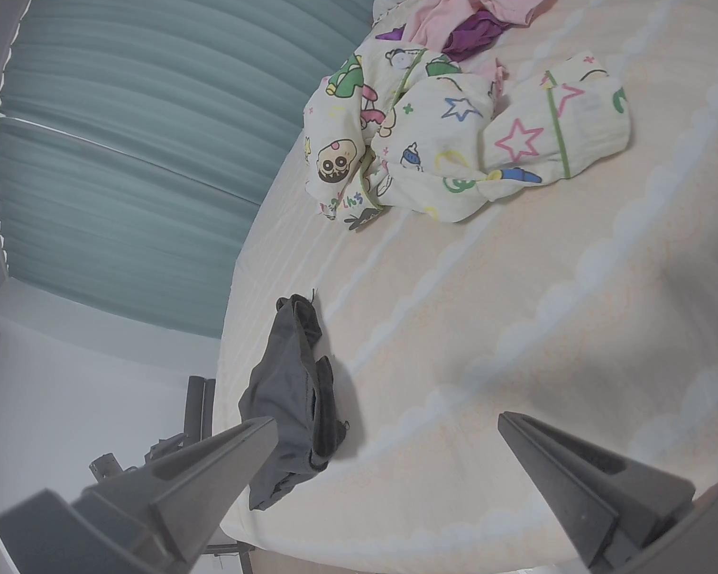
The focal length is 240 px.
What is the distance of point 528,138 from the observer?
0.335ft

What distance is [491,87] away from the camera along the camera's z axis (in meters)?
0.135

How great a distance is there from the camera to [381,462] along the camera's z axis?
0.157m

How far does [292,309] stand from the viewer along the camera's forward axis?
0.298 meters

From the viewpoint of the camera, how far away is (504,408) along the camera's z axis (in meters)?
0.104

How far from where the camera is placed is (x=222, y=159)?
1364mm

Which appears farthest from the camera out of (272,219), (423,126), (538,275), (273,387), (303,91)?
(303,91)

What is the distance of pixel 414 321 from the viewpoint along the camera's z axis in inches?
6.95

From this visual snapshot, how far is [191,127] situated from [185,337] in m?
1.971

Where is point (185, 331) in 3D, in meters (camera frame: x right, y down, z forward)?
(-1.828, 0.440, 2.269)

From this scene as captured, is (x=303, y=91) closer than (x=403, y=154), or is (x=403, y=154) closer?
(x=403, y=154)

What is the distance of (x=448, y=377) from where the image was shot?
0.452ft

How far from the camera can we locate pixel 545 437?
5.5cm

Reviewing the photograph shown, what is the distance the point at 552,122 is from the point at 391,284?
16.3cm

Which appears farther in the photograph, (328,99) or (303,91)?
(303,91)

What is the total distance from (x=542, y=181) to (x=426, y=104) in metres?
0.092

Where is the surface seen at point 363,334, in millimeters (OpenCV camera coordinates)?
(3, 43, 222)

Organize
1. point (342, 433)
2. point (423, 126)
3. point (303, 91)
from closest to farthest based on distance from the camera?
1. point (423, 126)
2. point (342, 433)
3. point (303, 91)

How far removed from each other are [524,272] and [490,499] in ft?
0.409

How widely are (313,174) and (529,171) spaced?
20.6cm

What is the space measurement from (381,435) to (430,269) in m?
0.131

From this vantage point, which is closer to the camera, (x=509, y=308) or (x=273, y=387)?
(x=509, y=308)

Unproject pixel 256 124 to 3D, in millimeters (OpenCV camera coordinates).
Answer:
(-628, -972, 1281)
